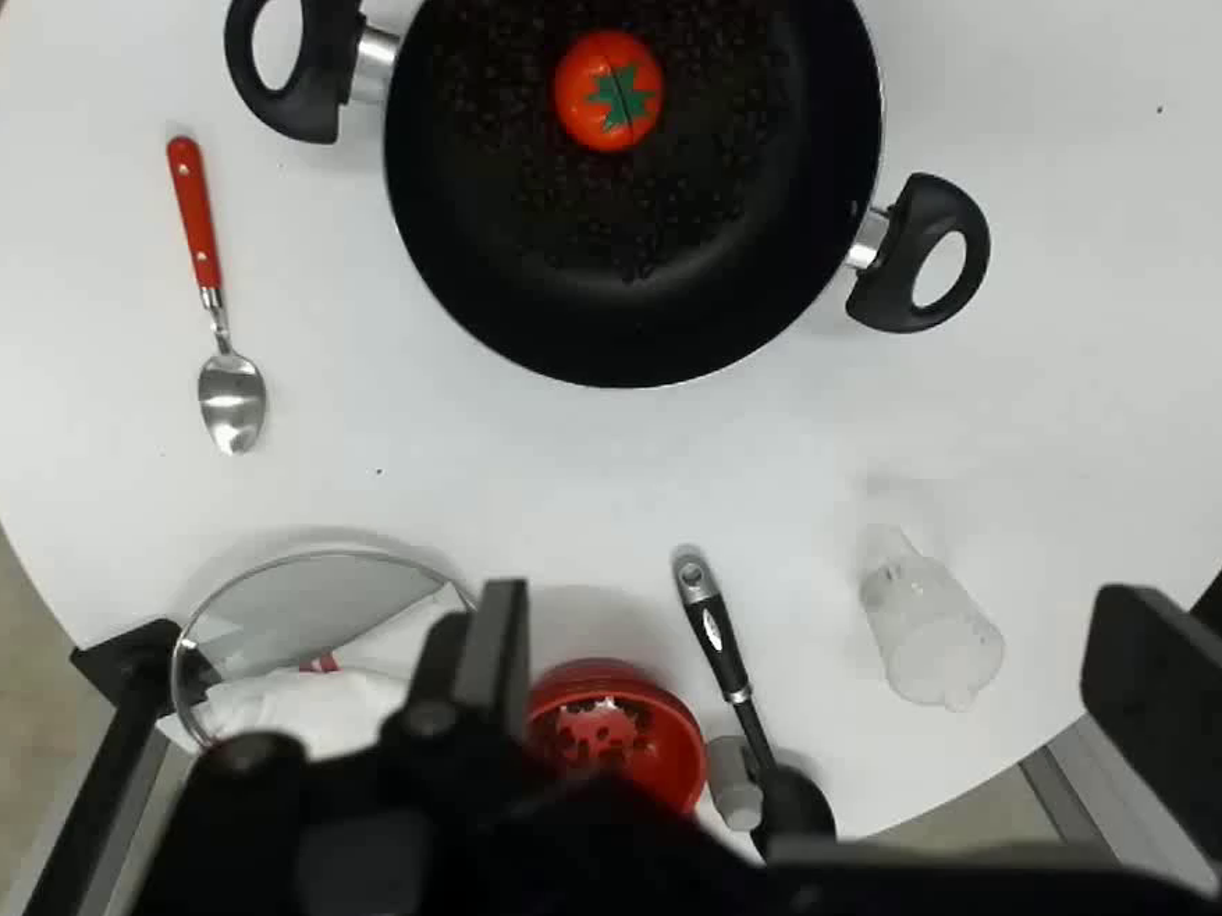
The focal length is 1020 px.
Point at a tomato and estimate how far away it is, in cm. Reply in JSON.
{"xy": [607, 71], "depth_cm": 51.6}
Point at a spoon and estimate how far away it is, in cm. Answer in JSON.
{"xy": [230, 384], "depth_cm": 64.6}
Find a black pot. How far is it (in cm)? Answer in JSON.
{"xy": [607, 322], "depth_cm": 60.1}
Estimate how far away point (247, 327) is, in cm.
63.3
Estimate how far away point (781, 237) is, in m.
0.568
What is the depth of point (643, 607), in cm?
74.8
